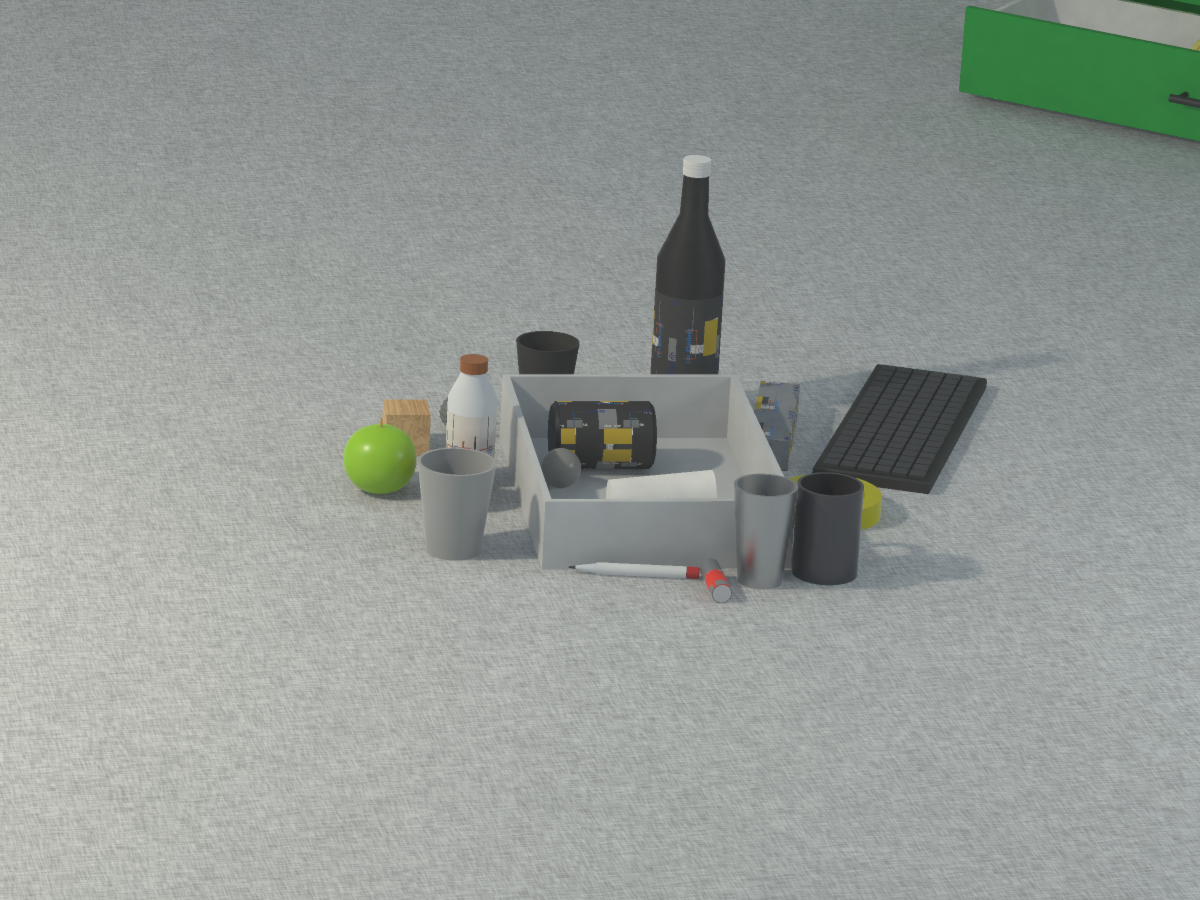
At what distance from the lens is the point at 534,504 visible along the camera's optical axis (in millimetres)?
4878

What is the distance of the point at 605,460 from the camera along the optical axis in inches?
199.18

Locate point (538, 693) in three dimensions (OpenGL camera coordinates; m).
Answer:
(-0.059, -0.235, -4.525)

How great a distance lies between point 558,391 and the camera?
202.90 inches

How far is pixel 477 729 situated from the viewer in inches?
174.75

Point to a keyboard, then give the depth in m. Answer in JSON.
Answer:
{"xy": [902, 427], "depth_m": 5.220}

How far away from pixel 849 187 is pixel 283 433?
120.7 centimetres

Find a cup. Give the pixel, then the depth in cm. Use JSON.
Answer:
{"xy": [763, 528], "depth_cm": 476.9}

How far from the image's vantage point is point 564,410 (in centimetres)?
505.1

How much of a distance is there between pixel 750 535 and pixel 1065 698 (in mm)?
393

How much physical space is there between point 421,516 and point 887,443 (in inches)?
22.10

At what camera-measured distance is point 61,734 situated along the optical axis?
14.371ft

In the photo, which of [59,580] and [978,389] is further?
[978,389]

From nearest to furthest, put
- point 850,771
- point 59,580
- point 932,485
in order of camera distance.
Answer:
point 850,771 → point 59,580 → point 932,485

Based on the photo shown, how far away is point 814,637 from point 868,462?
0.463 m

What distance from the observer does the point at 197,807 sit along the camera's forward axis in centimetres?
424.7

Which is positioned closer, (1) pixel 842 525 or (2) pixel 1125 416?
(1) pixel 842 525

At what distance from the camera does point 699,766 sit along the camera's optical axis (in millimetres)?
4386

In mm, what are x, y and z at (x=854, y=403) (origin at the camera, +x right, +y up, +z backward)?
(287, 52, -5293)
